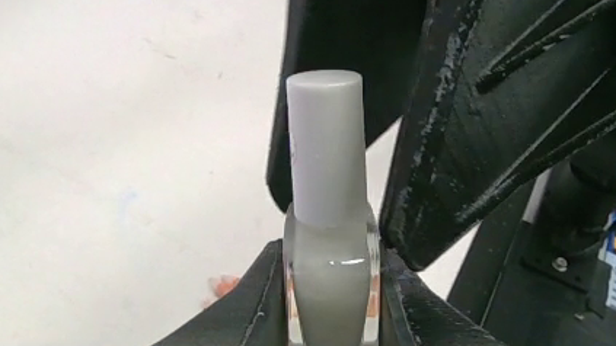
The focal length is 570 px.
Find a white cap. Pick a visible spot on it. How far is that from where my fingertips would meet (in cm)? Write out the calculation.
Where the fingertips would meet: at (334, 253), depth ≈ 14.9 cm
White cap: at (324, 98), depth ≈ 11.2 cm
Forward = object depth - fingertip depth = 11.2 - 14.9 = -3.7 cm
Right of the fingertips ≈ -0.2 cm
Down from the fingertips ≈ -3.5 cm
Total distance = sqrt(forward^2 + right^2 + down^2) = sqrt((-3.7)^2 + (-0.2)^2 + (-3.5)^2) = 5.1 cm
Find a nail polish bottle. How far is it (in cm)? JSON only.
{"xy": [329, 236], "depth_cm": 12.9}
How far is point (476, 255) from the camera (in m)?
0.56
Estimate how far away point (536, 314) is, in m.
0.51
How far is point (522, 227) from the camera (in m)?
0.58
